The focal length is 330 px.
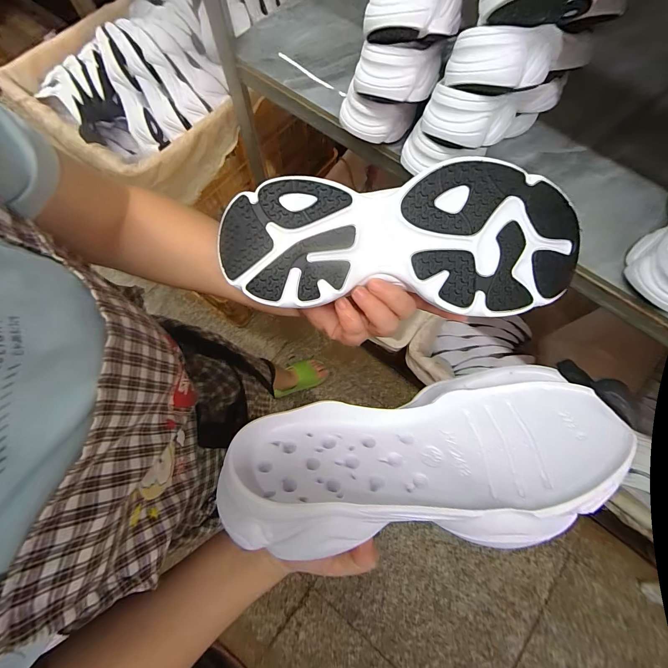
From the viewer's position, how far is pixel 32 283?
6.67 inches

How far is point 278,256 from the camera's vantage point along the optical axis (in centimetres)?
25.2

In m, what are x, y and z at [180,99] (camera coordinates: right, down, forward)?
(-0.321, -0.490, 0.701)

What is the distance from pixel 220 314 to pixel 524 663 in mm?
1551

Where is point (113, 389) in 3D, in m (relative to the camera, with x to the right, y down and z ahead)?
(-0.127, 0.032, 0.193)

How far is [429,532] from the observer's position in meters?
1.139

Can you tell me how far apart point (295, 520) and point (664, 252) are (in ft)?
1.548

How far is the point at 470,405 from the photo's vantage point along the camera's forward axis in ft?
0.891

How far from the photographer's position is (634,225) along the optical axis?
431 millimetres

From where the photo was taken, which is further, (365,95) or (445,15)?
(365,95)

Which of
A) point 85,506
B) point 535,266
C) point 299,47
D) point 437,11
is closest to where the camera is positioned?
point 85,506

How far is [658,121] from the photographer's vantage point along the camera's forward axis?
19.36 inches

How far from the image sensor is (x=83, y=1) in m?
0.808

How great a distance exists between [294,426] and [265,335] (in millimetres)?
1152

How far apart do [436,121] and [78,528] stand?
1.529 ft

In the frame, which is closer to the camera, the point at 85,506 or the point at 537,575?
the point at 85,506

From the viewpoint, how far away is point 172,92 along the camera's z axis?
0.695 metres

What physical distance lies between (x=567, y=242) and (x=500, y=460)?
0.578ft

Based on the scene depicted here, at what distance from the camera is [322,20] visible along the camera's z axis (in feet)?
1.795

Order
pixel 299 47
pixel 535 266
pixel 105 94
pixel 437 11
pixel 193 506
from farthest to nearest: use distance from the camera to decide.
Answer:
1. pixel 105 94
2. pixel 299 47
3. pixel 193 506
4. pixel 437 11
5. pixel 535 266

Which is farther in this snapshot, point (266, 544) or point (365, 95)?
point (365, 95)

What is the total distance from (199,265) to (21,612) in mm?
248

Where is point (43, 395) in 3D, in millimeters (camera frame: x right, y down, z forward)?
(-152, 32, 175)
